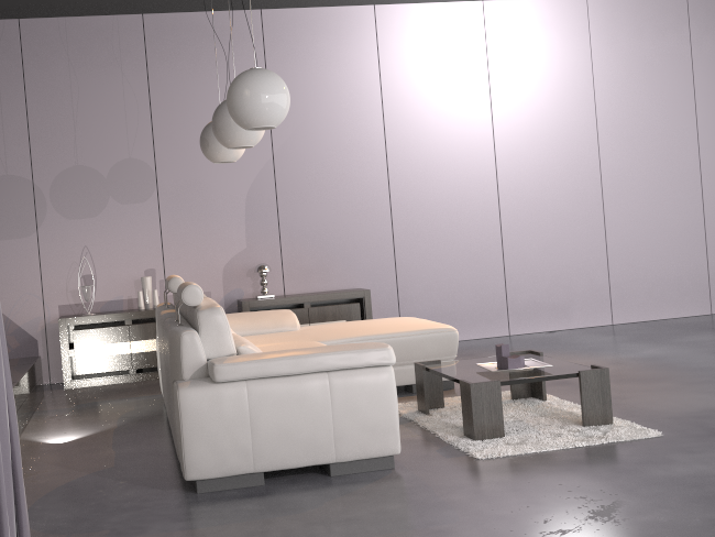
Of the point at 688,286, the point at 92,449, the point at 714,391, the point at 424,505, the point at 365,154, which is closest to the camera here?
the point at 424,505

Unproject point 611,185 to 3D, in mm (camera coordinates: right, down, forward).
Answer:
(2313, -761, 9021)

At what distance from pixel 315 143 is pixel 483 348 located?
2.24 m

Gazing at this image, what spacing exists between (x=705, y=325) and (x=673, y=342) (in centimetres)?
112

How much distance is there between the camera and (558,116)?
8893 mm

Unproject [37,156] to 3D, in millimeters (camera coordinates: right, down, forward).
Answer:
(-2615, -914, 7845)

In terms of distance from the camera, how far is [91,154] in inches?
313

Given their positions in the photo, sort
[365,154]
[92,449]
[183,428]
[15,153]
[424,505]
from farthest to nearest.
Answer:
[365,154], [15,153], [92,449], [183,428], [424,505]

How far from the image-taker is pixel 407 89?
8.56 metres

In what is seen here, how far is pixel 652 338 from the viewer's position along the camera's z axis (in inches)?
311

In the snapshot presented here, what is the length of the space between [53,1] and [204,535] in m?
5.27

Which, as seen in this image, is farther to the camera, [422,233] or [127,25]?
[422,233]

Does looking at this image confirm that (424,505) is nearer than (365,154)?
Yes

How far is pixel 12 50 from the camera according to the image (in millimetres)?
7788

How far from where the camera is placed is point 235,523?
3.56 meters

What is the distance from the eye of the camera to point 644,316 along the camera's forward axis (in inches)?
359

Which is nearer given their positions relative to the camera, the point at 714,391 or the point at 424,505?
the point at 424,505

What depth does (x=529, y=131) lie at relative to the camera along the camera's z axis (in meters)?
8.83

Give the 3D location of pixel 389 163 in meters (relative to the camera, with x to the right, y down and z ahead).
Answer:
(0.28, -0.92, 8.53)

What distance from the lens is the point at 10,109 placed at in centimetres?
779

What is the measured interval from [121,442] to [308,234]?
3.49m

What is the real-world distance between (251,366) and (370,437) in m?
0.59

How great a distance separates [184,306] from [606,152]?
17.0ft
